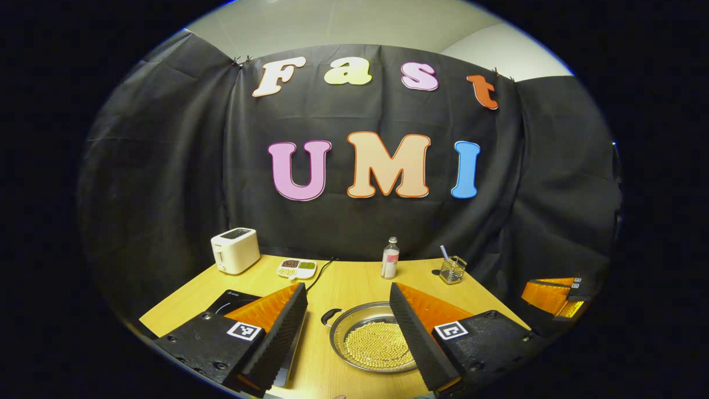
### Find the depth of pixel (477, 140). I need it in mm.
687 mm.

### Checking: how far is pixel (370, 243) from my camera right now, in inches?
31.6 in.

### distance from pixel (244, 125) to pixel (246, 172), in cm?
28.8 cm.

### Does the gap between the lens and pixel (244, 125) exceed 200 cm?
No.

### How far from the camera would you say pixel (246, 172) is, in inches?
31.1 in.

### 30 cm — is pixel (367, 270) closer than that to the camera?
No.

